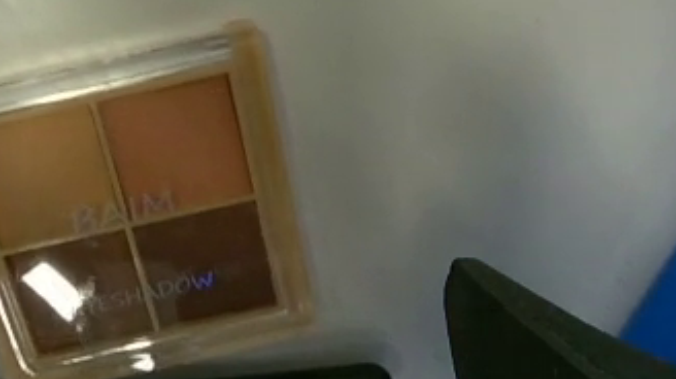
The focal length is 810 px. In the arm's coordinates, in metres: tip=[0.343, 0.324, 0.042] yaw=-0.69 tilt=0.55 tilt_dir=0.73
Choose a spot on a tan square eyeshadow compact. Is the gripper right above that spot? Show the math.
Tan square eyeshadow compact: at (118, 207)
Spot straight below the gripper: (206, 231)
Offset right in the image ≈ -0.018 m
Offset up in the image ≈ 0.006 m
Image right, in the arm's axes = (cos(yaw), sin(yaw)) = (cos(-0.69), sin(-0.69)) = (0.771, -0.637)
Image up, in the arm's axes = (-sin(yaw), cos(yaw)) = (0.637, 0.771)
Move = offset right × image right + offset up × image up = -0.018 × (0.771, -0.637) + 0.006 × (0.637, 0.771) = (-0.010, 0.016) m
Goal = tip + move = (0.343, 0.324) + (-0.010, 0.016) = (0.333, 0.340) m
Distance to move = √((-0.010)² + 0.016²) = 0.019 m
Lined up (within 0.02 m)? 0.019 < 0.02, so yes
